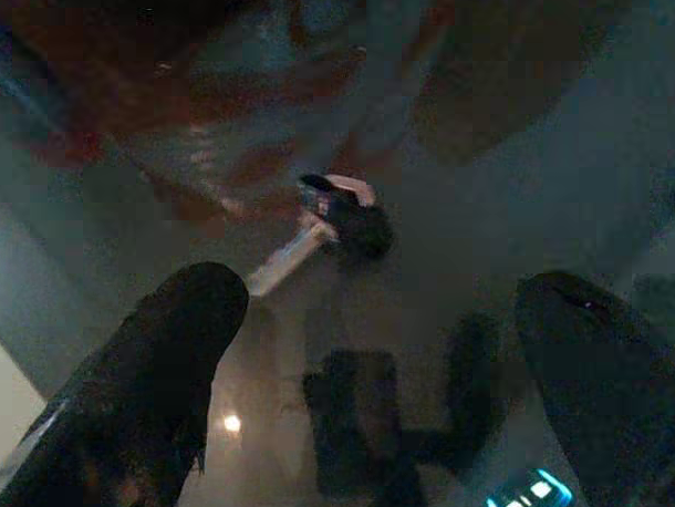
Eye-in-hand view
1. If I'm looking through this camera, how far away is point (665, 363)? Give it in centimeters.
approximately 6.6 cm
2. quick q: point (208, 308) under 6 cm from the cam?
no
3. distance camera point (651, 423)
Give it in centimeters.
approximately 6.2 cm
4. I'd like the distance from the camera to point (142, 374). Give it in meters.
approximately 0.064 m
